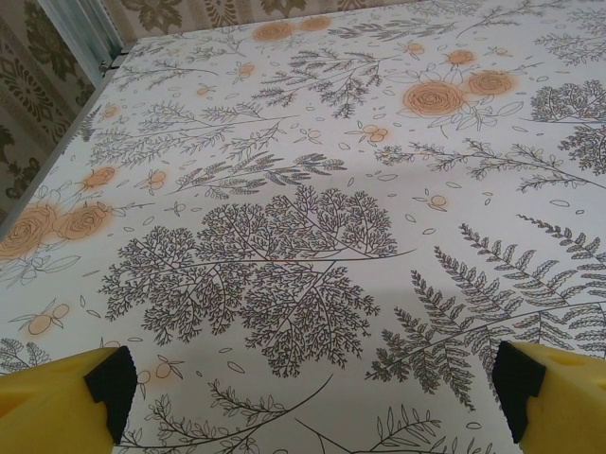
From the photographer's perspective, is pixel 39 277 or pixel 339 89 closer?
pixel 39 277

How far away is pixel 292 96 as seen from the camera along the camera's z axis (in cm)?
27.9

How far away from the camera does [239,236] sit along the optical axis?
0.20 m

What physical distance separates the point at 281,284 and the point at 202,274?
4.3 centimetres

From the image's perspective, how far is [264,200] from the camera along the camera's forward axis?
0.712 feet

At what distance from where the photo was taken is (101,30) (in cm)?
41.0

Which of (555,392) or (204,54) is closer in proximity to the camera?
(555,392)

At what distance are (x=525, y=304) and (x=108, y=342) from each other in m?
0.19

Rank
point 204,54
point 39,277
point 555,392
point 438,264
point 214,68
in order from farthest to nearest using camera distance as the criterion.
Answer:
point 204,54, point 214,68, point 39,277, point 438,264, point 555,392

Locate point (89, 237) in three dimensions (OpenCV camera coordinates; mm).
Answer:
(-130, 6, 220)

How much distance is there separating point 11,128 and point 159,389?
308mm

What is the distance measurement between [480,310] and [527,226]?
2.13 inches

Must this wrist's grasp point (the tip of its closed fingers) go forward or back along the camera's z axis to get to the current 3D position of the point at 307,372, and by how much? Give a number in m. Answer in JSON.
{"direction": "forward", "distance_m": 0.060}

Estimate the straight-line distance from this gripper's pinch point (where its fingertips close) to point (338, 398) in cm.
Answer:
6.3

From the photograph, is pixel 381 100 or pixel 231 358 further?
pixel 381 100

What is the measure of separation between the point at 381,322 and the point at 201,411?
3.31 inches

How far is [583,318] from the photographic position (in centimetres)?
15.0

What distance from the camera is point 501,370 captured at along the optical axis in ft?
0.30

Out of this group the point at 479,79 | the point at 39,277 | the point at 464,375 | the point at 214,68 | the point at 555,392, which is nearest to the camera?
the point at 555,392

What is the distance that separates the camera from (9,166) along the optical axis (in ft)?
1.06

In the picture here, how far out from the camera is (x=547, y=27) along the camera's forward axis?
0.935 ft

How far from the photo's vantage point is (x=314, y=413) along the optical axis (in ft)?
0.47

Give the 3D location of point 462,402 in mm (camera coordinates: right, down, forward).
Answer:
(59, 66, 138)

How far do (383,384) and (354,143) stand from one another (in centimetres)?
14.7

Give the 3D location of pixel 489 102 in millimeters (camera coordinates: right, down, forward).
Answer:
(121, -83, 242)

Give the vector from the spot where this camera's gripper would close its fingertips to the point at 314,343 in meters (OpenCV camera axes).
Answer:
(0.002, 0.016, 0.067)

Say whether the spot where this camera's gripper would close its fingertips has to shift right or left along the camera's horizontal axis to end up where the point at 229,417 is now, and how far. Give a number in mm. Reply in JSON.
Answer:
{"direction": "left", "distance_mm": 33}
